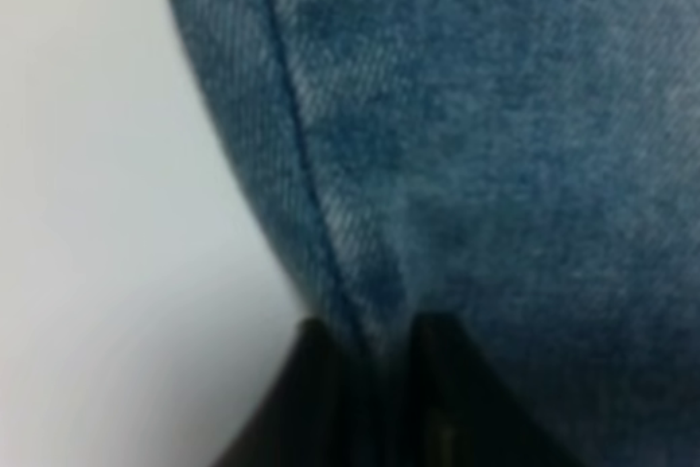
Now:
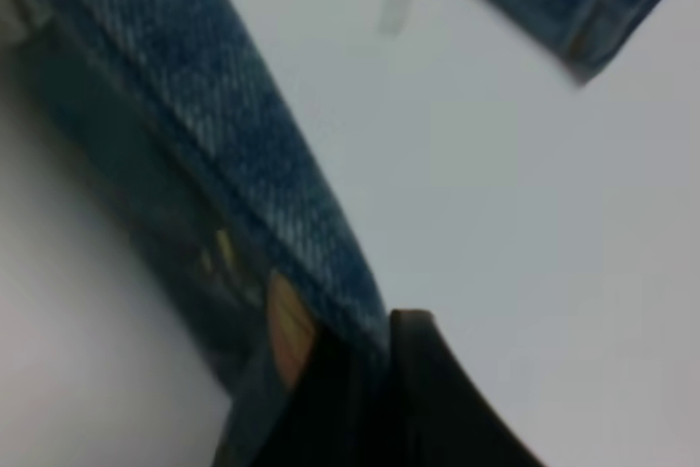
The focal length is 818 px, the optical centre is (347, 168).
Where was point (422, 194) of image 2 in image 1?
out of view
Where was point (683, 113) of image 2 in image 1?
out of view
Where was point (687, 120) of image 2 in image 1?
out of view
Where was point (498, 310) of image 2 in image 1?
out of view
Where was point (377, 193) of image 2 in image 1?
out of view
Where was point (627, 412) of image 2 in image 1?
out of view
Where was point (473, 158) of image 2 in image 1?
out of view
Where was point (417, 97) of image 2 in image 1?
out of view
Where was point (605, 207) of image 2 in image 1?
out of view
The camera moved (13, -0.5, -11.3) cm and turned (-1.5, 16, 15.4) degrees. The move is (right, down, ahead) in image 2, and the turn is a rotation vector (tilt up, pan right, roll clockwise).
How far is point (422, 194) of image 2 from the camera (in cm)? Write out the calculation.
Same point in image 1: out of view, so can't triangulate
Estimated depth ~ 30.6 cm
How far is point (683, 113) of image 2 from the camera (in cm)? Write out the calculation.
Same point in image 1: out of view, so can't triangulate
Estimated depth ~ 34.8 cm
